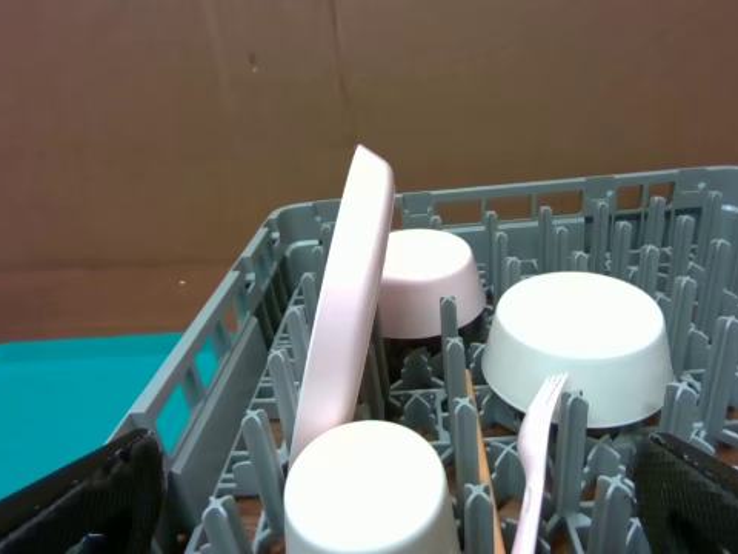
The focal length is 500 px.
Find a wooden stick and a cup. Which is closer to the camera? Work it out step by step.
Wooden stick: pixel (485, 468), depth: about 26.7 cm
Cup: pixel (365, 483), depth: about 16.5 cm
Depths: 16.5 < 26.7
Answer: cup
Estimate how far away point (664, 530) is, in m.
0.085
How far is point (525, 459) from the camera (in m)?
0.240
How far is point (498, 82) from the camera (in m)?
0.531
